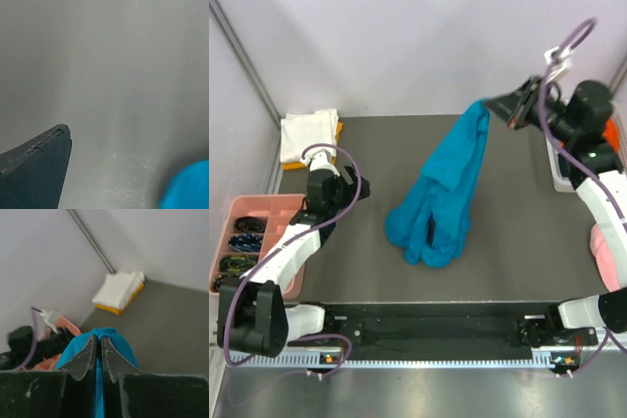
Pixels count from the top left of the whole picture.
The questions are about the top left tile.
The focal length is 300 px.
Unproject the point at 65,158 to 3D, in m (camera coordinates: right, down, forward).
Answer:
(-0.018, 0.026, 0.147)

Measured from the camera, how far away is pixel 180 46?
0.305 meters

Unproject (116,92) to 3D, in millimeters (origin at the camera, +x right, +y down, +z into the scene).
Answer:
(12, -11, 282)

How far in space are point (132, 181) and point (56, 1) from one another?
6.96 inches

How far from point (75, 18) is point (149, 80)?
0.091 metres

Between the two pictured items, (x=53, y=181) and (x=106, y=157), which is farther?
(x=106, y=157)

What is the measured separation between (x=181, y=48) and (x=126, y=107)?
89 millimetres

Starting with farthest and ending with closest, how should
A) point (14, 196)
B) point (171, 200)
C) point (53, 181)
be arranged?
point (171, 200) → point (53, 181) → point (14, 196)

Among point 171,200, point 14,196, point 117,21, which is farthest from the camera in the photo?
point 117,21

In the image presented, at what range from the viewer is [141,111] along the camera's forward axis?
0.940 ft

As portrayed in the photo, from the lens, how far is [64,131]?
14.5 cm

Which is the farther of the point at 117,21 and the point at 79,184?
the point at 117,21

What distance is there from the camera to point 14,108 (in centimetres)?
25.8

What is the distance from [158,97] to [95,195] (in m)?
0.109

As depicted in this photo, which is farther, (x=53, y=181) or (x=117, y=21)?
(x=117, y=21)

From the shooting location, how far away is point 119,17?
0.290 m

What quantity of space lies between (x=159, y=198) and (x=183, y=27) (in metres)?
0.175

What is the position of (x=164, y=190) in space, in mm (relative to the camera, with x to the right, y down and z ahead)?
(58, 83, 285)

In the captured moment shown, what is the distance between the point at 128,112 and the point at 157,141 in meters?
0.041

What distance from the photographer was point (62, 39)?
0.896 feet

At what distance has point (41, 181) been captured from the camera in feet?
0.385

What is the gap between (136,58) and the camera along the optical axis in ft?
0.952

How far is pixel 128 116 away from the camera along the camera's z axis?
0.927 feet
